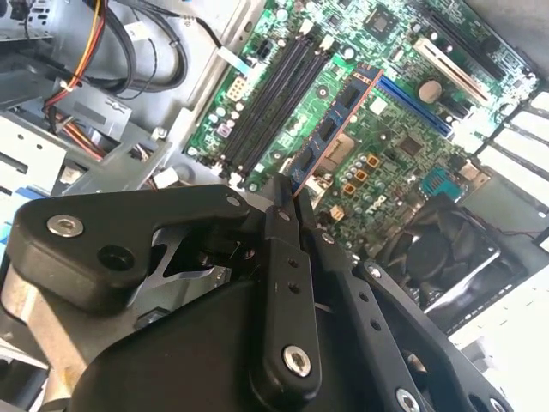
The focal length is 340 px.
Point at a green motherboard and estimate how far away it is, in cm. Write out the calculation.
Position in the image: (403, 149)
Opposite edges: (250, 38), (468, 161)
Span in the image = sqrt((468 - 250)**2 + (161 - 38)**2) = 250 px
Physical span ~ 23.7 cm
Depth = focal length * physical span / span in the image = 340 * 23.7 / 250 = 32.2 cm
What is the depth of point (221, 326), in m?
0.071
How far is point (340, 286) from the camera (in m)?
0.091
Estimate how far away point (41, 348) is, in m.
0.065
